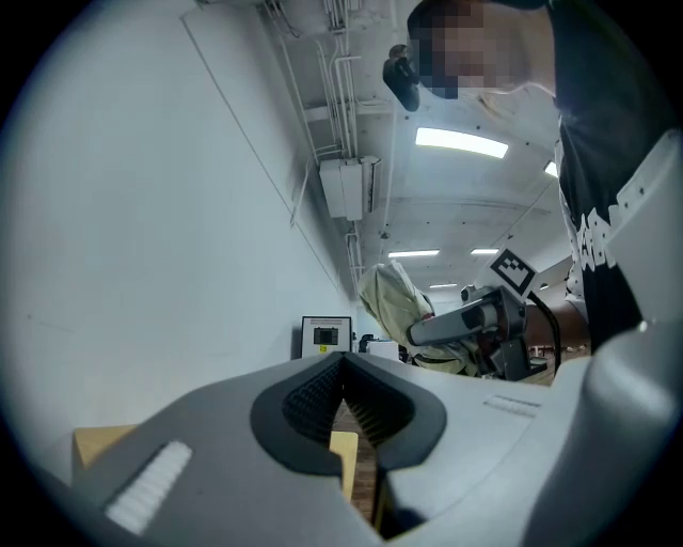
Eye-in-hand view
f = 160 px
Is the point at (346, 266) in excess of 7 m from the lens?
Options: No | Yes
No
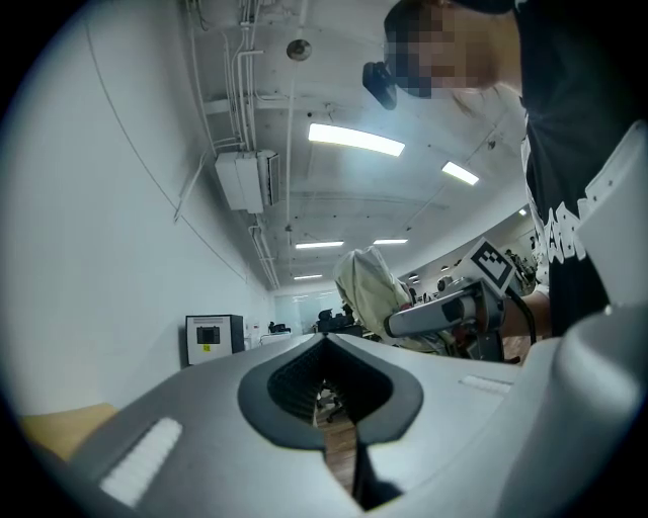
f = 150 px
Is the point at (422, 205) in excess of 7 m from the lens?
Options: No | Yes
No
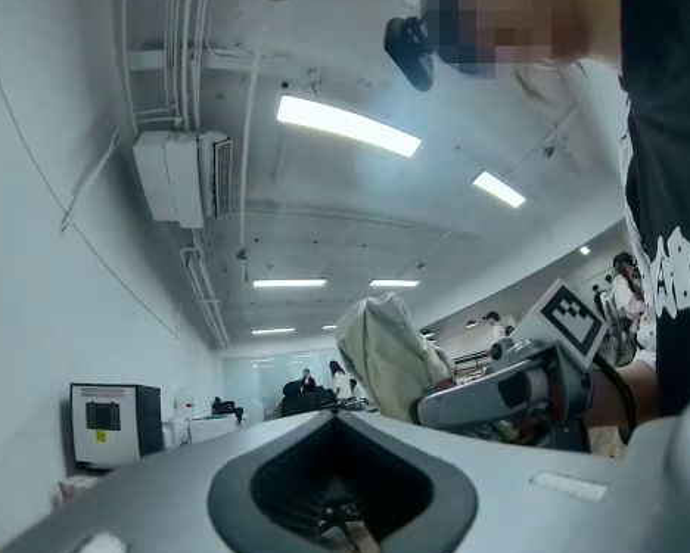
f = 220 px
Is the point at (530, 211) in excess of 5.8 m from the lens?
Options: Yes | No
No
